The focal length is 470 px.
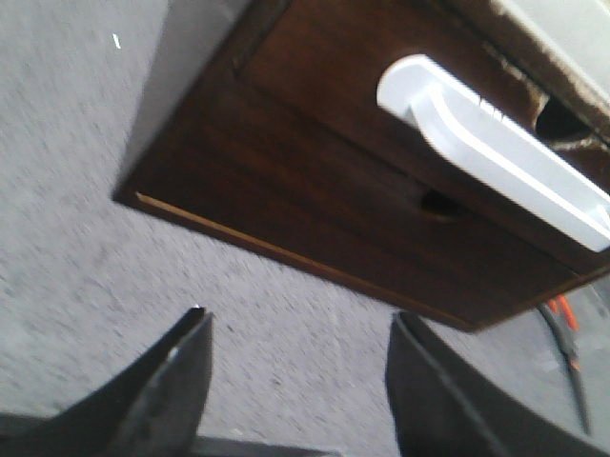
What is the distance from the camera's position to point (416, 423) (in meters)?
0.092

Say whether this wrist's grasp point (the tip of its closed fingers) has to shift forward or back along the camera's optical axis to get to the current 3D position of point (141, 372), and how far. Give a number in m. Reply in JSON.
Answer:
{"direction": "back", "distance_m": 0.037}

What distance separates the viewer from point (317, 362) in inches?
12.26

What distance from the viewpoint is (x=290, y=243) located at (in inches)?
12.62

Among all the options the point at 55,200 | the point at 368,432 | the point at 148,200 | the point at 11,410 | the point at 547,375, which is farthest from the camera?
the point at 547,375

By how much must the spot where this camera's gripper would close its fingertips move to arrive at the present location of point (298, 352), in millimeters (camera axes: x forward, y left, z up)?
(189, 4, -60)

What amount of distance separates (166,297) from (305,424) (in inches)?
4.37

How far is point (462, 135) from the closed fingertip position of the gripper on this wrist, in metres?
0.133

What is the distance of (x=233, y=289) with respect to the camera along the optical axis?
0.984ft

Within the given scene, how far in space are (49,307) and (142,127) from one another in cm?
11.4

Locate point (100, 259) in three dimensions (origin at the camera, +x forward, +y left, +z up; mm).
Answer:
(256, 111, -27)

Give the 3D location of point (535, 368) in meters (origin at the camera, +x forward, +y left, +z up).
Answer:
(0.486, -0.235, -0.164)

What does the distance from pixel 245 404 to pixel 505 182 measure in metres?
0.181

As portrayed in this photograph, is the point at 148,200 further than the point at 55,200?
Yes

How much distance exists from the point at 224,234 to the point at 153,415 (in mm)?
242

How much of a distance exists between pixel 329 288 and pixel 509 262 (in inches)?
5.24

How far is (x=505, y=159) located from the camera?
246 mm

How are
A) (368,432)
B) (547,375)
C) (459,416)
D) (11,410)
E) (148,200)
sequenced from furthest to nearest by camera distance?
(547,375), (368,432), (148,200), (11,410), (459,416)

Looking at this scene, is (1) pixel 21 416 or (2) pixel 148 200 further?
(2) pixel 148 200

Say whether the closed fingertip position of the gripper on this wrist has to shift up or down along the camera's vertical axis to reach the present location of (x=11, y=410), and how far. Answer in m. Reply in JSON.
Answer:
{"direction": "down", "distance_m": 0.050}

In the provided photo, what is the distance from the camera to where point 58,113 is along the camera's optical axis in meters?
0.292

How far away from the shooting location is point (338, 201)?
28.5 cm

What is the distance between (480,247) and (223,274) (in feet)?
0.584

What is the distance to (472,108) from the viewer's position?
22.4 cm

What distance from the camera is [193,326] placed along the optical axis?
98 millimetres

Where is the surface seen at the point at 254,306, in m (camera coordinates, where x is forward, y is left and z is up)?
(0.304, 0.033, -0.063)

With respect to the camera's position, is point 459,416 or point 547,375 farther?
point 547,375
